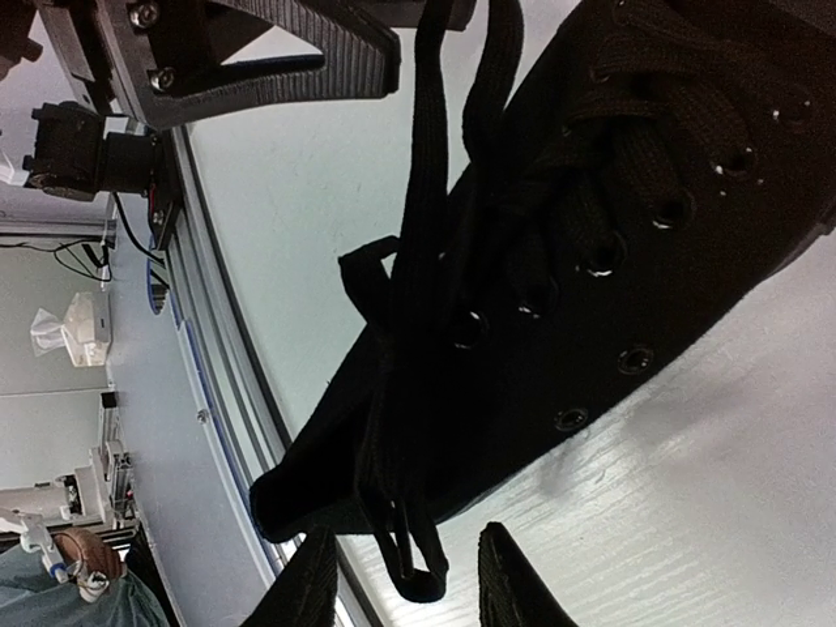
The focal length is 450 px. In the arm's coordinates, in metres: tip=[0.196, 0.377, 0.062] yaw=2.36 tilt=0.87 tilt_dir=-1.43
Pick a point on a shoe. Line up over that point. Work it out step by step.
Shoe: at (655, 173)
Spot straight below the gripper: (476, 509)
Gap right in the image ≈ 0.048 m
Gap up in the image ≈ 0.077 m
Image right, in the arm's axes = (cos(yaw), sin(yaw)) = (cos(2.36), sin(2.36)) = (-0.710, 0.704)
Image up, in the arm's axes = (-sin(yaw), cos(yaw)) = (-0.704, -0.710)
Move = gap right × image right + gap up × image up = 0.048 × (-0.710, 0.704) + 0.077 × (-0.704, -0.710) = (-0.088, -0.021) m
New position = tip + move = (0.196, 0.377) + (-0.088, -0.021) = (0.108, 0.356) m
Length of the move = √((-0.088)² + (-0.021)²) = 0.090 m
Lined up already (within 0.02 m)? 0.090 ≥ 0.02, so no
